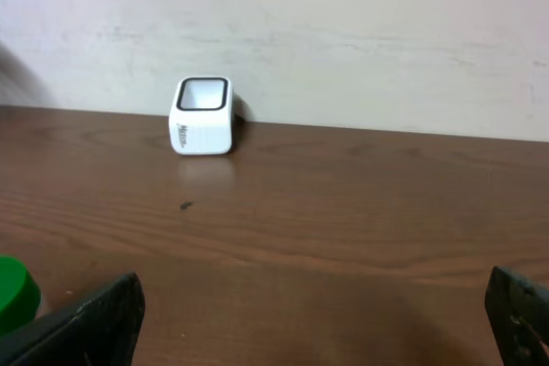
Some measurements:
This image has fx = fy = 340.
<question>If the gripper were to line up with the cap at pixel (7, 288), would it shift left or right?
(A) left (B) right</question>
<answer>A</answer>
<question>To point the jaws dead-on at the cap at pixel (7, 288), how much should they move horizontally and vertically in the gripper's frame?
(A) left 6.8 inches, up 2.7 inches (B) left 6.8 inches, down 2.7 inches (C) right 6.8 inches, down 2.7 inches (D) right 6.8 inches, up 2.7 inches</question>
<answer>B</answer>
